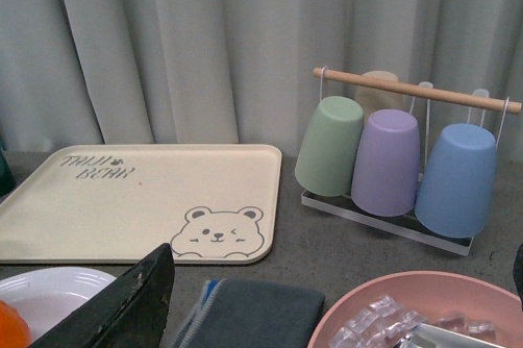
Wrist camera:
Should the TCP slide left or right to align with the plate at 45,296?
left
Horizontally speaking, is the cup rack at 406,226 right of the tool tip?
yep
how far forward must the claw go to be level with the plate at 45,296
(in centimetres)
~22.1 cm
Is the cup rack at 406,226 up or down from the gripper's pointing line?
down
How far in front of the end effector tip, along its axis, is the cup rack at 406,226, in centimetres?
~33.3 cm
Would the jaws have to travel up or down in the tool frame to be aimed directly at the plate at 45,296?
down
